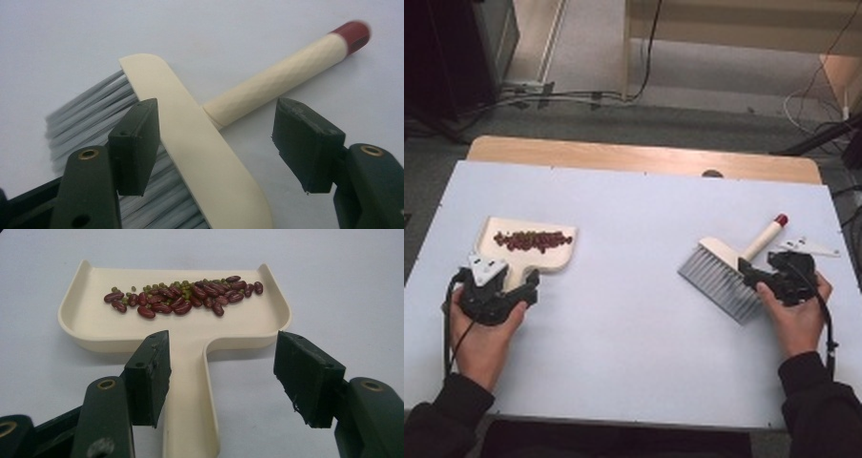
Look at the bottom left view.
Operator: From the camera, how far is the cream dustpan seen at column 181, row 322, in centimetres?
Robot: 17.0 centimetres
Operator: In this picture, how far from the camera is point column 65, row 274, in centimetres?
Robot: 19.8 centimetres
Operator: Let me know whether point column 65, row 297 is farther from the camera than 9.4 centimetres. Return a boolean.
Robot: true
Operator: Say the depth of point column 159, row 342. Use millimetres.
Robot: 90 millimetres
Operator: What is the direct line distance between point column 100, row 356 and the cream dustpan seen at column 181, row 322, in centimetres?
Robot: 6.5 centimetres
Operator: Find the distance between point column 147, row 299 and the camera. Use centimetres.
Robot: 17.7 centimetres
